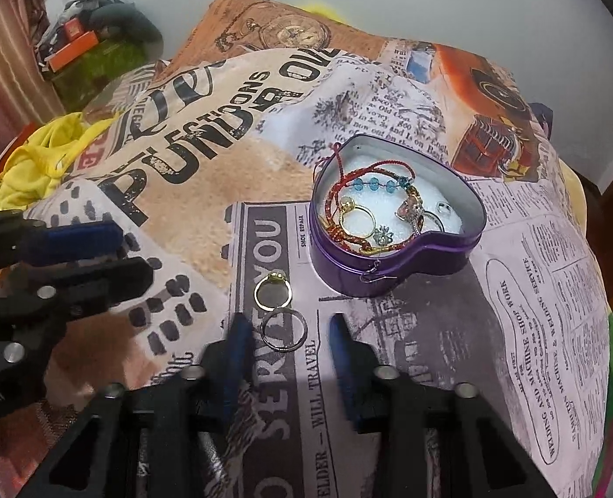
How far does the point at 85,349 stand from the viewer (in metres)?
0.081

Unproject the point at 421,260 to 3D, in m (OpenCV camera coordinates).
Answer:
(0.059, 0.006, 0.130)

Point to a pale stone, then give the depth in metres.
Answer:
[273, 290], 0.138 metres

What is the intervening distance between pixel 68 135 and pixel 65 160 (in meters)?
0.128

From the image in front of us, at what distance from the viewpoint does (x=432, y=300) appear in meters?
0.131

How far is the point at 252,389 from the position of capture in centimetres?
10.5

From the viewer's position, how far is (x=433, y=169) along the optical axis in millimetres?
153

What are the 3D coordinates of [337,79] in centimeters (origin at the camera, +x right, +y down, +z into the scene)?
(3.1, -15.3, 20.9)

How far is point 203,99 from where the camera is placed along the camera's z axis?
0.230 meters

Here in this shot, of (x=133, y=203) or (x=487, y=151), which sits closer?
(x=133, y=203)

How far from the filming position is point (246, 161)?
0.583 ft

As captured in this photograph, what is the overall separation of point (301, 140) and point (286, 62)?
12.5 centimetres

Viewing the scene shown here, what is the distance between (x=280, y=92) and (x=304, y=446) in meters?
0.268

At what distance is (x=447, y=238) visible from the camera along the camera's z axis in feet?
0.395

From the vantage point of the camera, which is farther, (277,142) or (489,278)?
(277,142)

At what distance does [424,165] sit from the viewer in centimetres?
15.6

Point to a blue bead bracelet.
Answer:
[381, 183]

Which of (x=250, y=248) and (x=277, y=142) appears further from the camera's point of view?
(x=277, y=142)

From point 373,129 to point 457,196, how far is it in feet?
0.314
